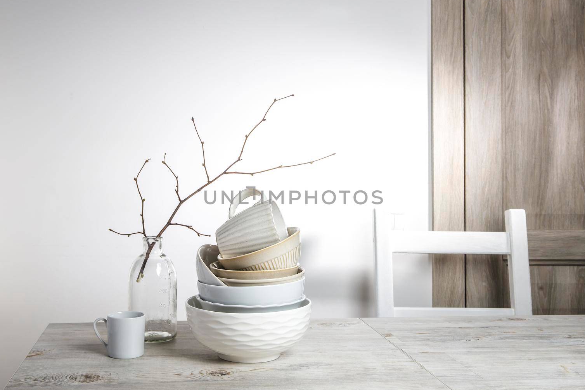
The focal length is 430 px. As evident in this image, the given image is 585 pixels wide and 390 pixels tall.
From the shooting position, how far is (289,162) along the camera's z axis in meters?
1.65

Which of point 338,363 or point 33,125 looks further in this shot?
point 33,125

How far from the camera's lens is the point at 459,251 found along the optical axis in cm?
139

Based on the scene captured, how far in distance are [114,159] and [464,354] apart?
1309 mm

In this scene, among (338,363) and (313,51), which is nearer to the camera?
(338,363)

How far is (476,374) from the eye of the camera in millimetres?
710

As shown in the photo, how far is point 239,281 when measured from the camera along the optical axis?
74 cm

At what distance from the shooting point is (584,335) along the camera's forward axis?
3.12 feet

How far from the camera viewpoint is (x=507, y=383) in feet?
2.22

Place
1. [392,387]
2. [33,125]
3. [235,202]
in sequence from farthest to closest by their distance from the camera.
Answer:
[33,125] → [235,202] → [392,387]

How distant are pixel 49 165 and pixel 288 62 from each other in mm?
955

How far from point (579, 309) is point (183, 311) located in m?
1.57

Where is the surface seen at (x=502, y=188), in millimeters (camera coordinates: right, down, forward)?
(835, -26, 1725)

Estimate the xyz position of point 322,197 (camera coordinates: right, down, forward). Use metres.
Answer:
(0.12, 0.01, 1.67)

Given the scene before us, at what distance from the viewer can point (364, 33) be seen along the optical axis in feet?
5.57

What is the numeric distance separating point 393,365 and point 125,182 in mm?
1197

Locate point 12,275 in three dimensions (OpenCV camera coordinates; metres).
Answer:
(-0.99, 0.28, 1.53)

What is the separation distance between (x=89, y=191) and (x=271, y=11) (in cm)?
96

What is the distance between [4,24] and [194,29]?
2.16 ft

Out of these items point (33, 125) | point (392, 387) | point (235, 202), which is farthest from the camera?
point (33, 125)

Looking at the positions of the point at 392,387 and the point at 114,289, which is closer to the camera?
the point at 392,387

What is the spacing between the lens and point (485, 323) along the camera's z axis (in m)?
1.06

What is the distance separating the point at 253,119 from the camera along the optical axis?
164 cm
